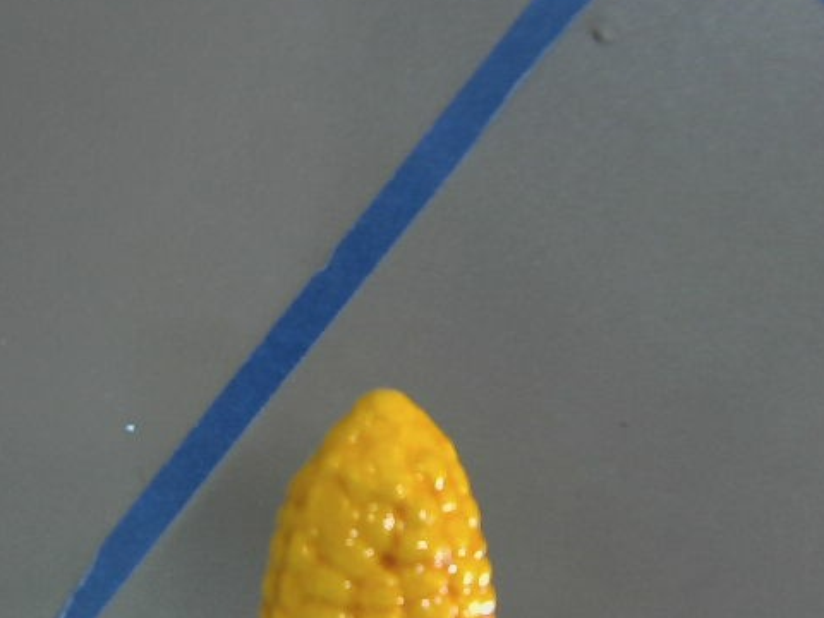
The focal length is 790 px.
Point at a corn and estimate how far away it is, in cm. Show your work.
Position in the image: (378, 593)
Edges: (270, 558), (488, 561)
Size in the image = √((488 - 270)² + (561 - 558)²) = 218 px
Actual size ≈ 4.1 cm
Depth = focal length × actual size / size in the image = 790 × 4.1 / 218 = 14.9 cm
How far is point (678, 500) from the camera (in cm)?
19.4
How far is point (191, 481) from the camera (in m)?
0.204
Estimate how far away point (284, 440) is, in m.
0.201
